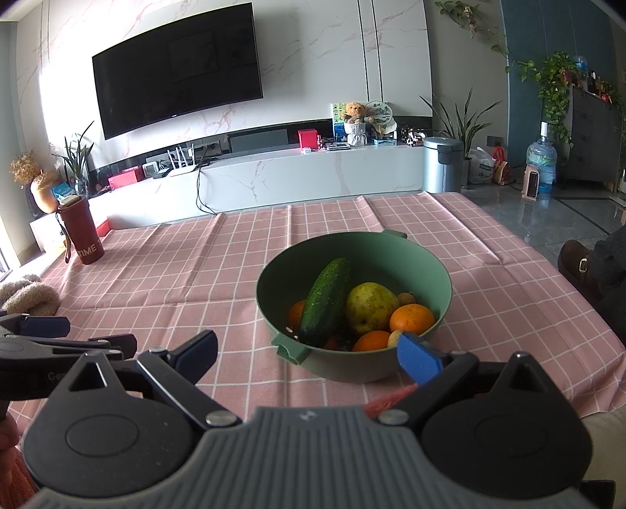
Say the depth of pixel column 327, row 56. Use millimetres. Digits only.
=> 1573
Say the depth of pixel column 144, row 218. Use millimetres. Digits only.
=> 1809
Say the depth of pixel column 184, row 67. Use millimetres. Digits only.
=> 1442
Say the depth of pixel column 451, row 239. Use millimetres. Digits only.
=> 482
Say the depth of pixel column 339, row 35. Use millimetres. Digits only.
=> 1492
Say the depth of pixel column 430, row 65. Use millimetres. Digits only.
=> 1621
